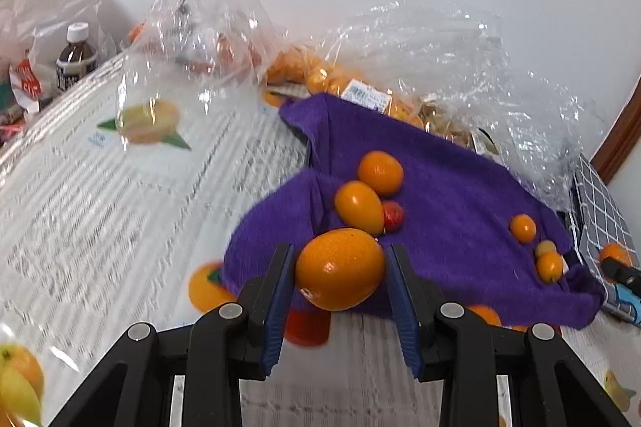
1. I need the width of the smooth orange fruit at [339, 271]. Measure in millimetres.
36 millimetres
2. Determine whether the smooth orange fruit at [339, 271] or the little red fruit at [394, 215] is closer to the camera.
the smooth orange fruit
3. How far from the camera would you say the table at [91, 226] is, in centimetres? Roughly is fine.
14 centimetres
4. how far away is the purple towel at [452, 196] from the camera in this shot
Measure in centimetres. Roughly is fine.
33 centimetres
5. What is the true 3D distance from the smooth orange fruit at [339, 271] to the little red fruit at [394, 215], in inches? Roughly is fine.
5 inches
